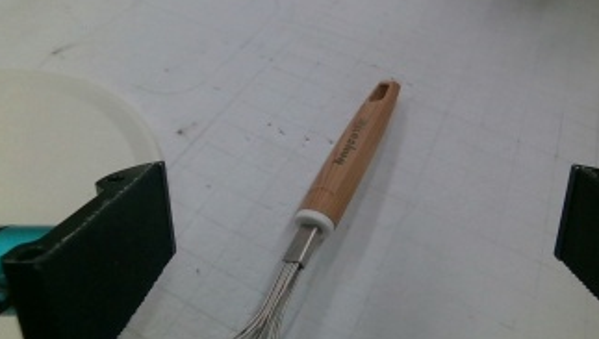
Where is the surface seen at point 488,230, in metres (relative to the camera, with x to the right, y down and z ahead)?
(0.101, 0.033, 0.209)

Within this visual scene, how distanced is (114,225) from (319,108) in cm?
19.8

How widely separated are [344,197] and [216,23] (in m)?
0.191

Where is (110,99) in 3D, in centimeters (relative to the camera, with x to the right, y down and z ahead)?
(-11.1, -4.2, 24.2)

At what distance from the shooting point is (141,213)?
0.081 m

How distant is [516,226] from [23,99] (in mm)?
286

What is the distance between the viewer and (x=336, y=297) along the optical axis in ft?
0.610

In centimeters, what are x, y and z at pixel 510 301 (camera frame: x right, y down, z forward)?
(10.1, 6.3, 18.7)

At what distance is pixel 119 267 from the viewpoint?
0.243 feet

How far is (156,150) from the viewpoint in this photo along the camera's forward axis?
220 millimetres

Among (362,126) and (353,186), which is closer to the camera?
(353,186)

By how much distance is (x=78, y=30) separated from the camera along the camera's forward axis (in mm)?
297

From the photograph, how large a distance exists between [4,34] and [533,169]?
14.38 inches

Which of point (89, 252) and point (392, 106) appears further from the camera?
point (392, 106)

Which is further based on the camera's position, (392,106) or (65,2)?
(65,2)

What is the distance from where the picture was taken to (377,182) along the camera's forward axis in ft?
0.740

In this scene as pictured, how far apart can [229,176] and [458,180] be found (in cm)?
13.1

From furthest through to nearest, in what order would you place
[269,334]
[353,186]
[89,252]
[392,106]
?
[392,106]
[353,186]
[269,334]
[89,252]

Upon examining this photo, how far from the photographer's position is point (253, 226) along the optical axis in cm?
20.6

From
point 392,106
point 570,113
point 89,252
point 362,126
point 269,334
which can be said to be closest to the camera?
point 89,252

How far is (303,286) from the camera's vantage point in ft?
0.620

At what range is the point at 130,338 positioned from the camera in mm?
174

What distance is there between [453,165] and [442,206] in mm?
31
